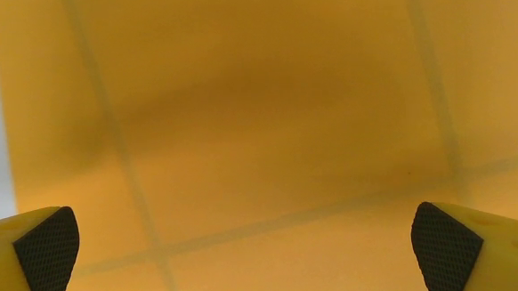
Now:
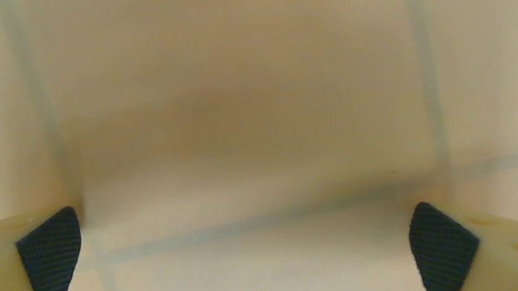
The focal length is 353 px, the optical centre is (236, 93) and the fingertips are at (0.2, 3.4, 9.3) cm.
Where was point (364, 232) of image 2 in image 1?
[379, 232]
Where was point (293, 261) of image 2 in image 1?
[319, 257]
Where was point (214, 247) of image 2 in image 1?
[254, 242]
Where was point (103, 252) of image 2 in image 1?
[160, 244]
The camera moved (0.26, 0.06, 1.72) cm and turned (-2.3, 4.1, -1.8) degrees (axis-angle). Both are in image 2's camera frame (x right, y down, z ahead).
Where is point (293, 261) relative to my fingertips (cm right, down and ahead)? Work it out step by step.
Same point in image 1: (319, 257)
Lens distortion: small
With the camera's turn undone = (319, 257) rotated by (2.3, -4.1, 1.8) degrees = (287, 240)
Disparity in y = 240 − 261 = -21 px
Pixels from centre = 240 − 93 = 147 px
Depth = (focal length × move down − pixels from centre × move ahead) / disparity = (353 × 0.06 − 147 × 1.72) / (-21) = (21.18 − 252.84) / (-21) = -231.66 / (-21) = 11.0 cm
Right of the camera = (x − centre x) × depth / focal length = (293 − 236) × 11.0 / 353 = 1.8 cm
Down from the camera = (y − centre y) × depth / focal length = (261 − 93) × 11.0 / 353 = 5.2 cm
Offset = (right, down, depth) − fingertips = (1.8, 5.2, 11.0) − (0.2, 3.4, 9.3) = (1.6, 1.8, 1.7) cm
If I closed now, would that point be between the fingertips? no
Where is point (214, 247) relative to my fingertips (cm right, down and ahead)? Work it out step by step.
Same point in image 1: (254, 242)
Lens distortion: small
With the camera's turn undone = (254, 242) rotated by (2.3, -4.1, 1.8) degrees = (224, 226)
Disparity in y = 226 − 247 = -21 px
Pixels from centre = 226 − 93 = 133 px
Depth = (focal length × move down − pixels from centre × move ahead) / disparity = (353 × 0.06 − 133 × 1.72) / (-21) = (21.18 − 228.76) / (-21) = -207.58 / (-21) = 9.9 cm
Right of the camera = (x − centre x) × depth / focal length = (214 − 236) × 9.9 / 353 = -0.6 cm
Down from the camera = (y − centre y) × depth / focal length = (247 − 93) × 9.9 / 353 = 4.3 cm
Offset = (right, down, depth) − fingertips = (-0.6, 4.3, 9.9) − (0.2, 3.4, 9.3) = (-0.8, 0.9, 0.6) cm
If I closed now, would that point be between the fingertips? maybe
